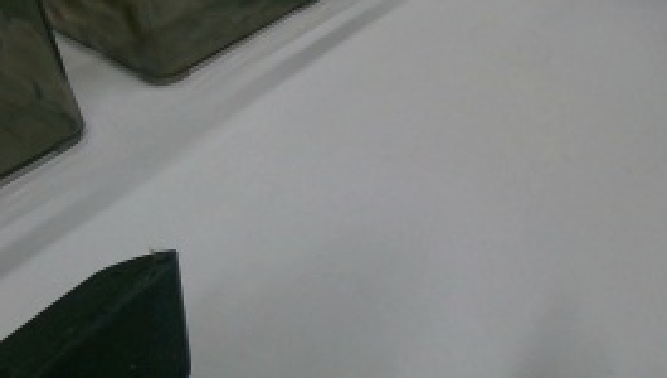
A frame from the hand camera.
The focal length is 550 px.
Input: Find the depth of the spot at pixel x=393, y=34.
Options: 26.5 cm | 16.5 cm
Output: 26.5 cm
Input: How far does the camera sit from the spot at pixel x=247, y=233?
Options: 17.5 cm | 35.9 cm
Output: 17.5 cm
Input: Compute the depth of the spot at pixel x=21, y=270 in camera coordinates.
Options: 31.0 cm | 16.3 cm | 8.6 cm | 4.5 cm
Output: 16.3 cm
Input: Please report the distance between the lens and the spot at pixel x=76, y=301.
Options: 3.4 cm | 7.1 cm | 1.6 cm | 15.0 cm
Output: 7.1 cm
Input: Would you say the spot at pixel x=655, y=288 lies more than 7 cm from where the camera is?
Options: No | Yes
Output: Yes
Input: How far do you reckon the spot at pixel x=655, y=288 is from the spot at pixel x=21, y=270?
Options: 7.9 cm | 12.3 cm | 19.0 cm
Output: 19.0 cm
